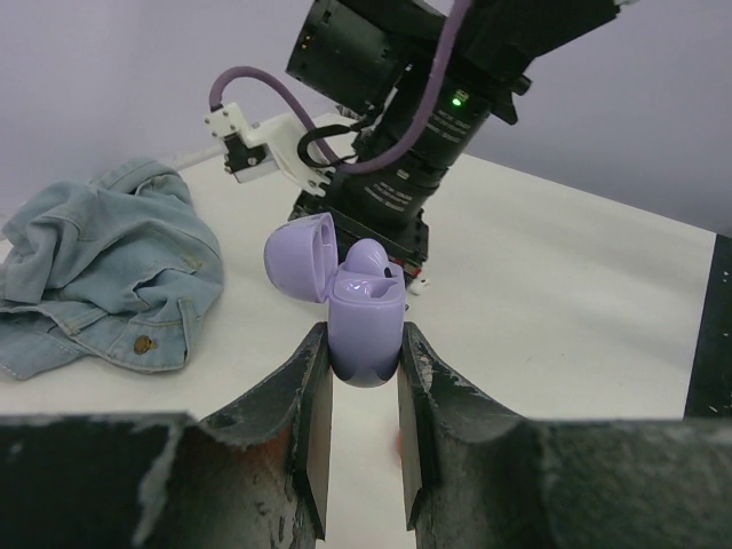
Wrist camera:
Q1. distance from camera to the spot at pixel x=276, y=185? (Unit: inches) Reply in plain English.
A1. Looking through the camera, the spot at pixel x=276, y=185 is about 25.9 in away.

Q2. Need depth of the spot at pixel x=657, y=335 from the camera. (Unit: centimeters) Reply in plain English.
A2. The spot at pixel x=657, y=335 lies at roughly 45.2 cm from the camera.

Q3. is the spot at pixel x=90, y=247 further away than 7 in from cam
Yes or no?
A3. Yes.

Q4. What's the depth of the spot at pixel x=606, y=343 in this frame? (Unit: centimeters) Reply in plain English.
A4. Looking through the camera, the spot at pixel x=606, y=343 is about 43.9 cm away.

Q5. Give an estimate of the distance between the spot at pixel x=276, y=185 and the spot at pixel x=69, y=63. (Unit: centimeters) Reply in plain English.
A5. The straight-line distance between the spot at pixel x=276, y=185 and the spot at pixel x=69, y=63 is 28.0 cm.

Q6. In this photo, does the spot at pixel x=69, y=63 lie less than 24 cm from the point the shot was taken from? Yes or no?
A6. No.

